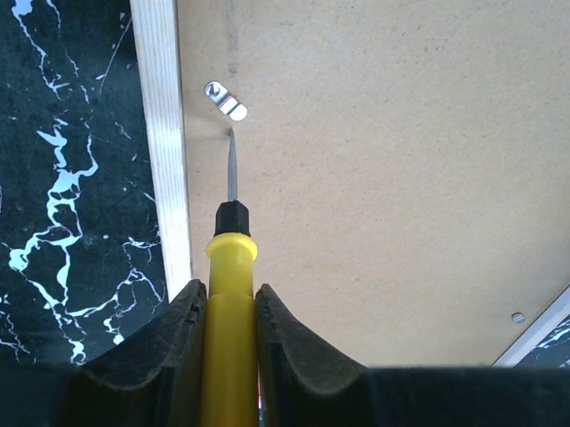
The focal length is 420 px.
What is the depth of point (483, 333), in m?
0.383
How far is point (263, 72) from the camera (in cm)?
18.1
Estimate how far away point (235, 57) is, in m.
0.175
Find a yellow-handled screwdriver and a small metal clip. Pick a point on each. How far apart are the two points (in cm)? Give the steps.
Yellow-handled screwdriver: pixel (228, 422), depth ≈ 9.6 cm
Small metal clip: pixel (228, 104), depth ≈ 19.0 cm
Difference in the image plane ≈ 10.2 cm
Depth difference = 19.0 − 9.6 = 9.4 cm
Total distance = √(difference in the image plane² + depth difference²) = √(10.2² + 9.4²) = 13.9 cm
